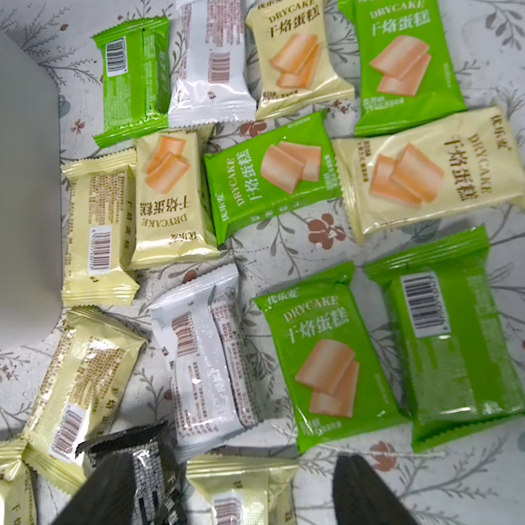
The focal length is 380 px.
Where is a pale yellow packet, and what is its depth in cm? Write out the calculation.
Location: (445, 168)
Edge pixels: (422, 125), (441, 217)
Size in the image = √((441 - 422)² + (217 - 125)²) = 94 px
Actual size ≈ 4.4 cm
Distance = focal length · actual size / size in the image = 380 · 4.4 / 94 = 17.8 cm
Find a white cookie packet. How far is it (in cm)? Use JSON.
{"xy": [210, 93], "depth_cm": 22.1}
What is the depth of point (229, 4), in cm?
23.3
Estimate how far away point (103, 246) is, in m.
0.220
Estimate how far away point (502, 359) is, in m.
0.157
